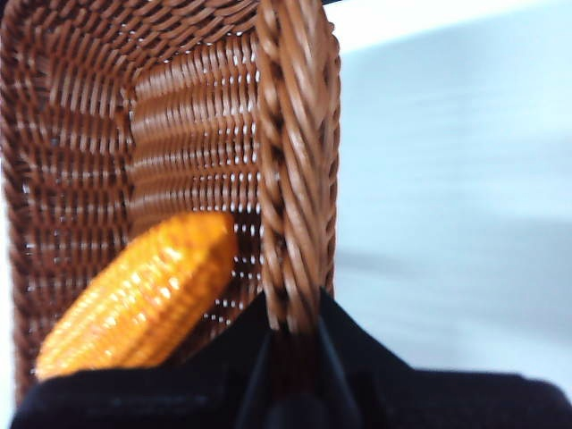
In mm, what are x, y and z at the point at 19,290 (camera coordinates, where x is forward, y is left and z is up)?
(215, 146, -41)

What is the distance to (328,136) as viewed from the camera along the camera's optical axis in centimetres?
10.8

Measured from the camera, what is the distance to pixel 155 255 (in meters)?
0.17

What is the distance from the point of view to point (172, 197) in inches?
8.86

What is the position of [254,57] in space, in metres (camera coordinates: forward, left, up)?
(0.196, 0.019, 0.075)

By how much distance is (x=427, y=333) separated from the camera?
0.855 feet

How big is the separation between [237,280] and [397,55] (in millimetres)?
241

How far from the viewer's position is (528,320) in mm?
232

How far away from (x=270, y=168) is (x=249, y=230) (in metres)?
0.09

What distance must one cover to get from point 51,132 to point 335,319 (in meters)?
0.21

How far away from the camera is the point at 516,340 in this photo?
23.3 centimetres

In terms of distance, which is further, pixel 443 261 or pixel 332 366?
pixel 443 261

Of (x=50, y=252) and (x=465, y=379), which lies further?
(x=50, y=252)

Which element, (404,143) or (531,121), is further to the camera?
(404,143)

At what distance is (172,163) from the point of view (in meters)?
0.23

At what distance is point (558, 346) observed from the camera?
220mm

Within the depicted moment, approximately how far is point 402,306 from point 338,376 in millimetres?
212

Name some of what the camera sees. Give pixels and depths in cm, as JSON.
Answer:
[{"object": "corn", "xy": [138, 299], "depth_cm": 16.7}, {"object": "basket", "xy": [180, 134], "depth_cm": 22.4}]
